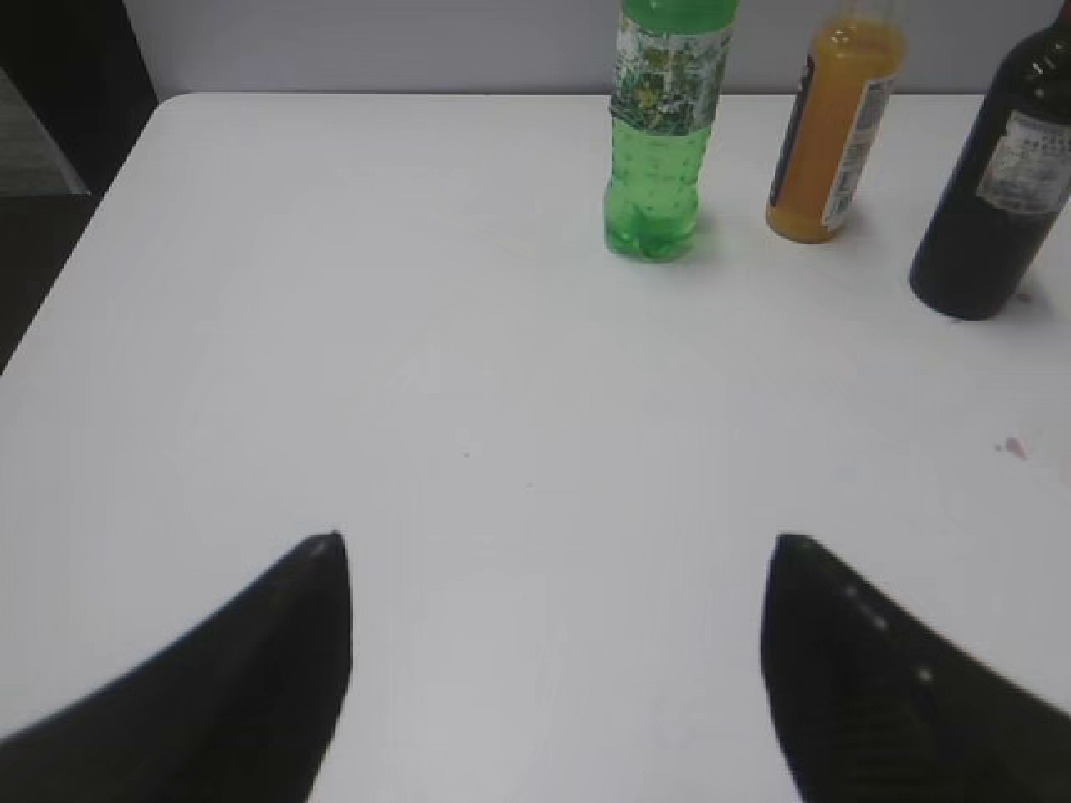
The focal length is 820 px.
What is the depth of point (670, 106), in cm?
45.6
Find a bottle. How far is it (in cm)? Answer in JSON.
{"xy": [671, 40], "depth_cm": 43.1}
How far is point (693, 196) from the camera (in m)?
0.52
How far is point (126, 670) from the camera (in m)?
0.35
